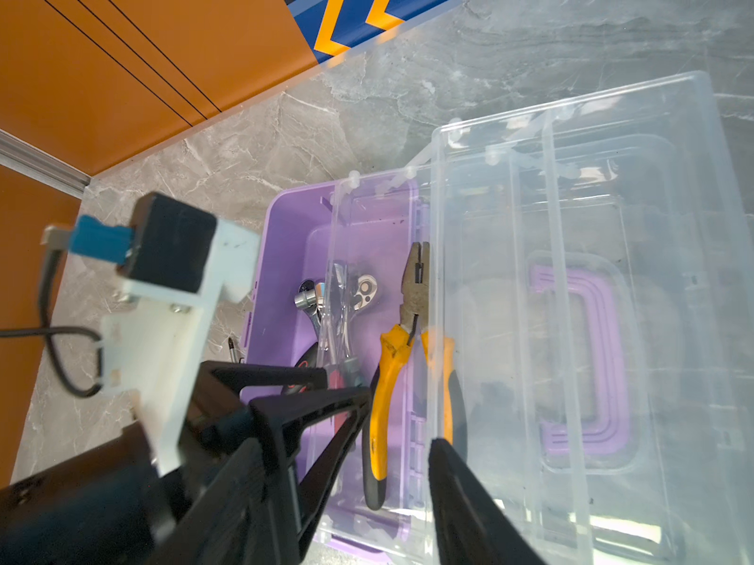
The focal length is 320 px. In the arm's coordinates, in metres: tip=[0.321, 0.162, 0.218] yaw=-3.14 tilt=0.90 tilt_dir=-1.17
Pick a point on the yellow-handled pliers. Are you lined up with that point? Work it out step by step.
Yellow-handled pliers: pixel (397, 340)
Where the gripper would land, going straight down: (448, 413)
Offset right in the picture ≈ -0.013 m
Offset up in the picture ≈ 0.047 m
Picture right, in the arm's axes = (cos(yaw), sin(yaw)) = (cos(-3.14), sin(-3.14)) = (-1.000, -0.002)
Picture up, in the arm's axes = (-sin(yaw), cos(yaw)) = (0.002, -1.000)
Move = offset right × picture right + offset up × picture up = -0.013 × (-1.000, -0.002) + 0.047 × (0.002, -1.000) = (0.013, -0.047) m
New position = tip + move = (0.321, 0.162) + (0.013, -0.047) = (0.334, 0.115) m
Length of the move = √(0.013² + (-0.047)²) = 0.049 m
Lined up (within 0.02 m)? 0.049 ≥ 0.02, so no
